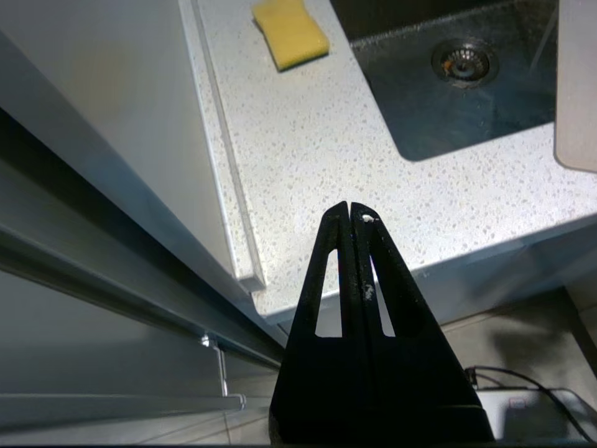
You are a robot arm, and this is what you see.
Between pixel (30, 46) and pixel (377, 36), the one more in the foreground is pixel (30, 46).
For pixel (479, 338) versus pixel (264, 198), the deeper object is pixel (479, 338).
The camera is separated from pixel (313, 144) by 40.4 cm.
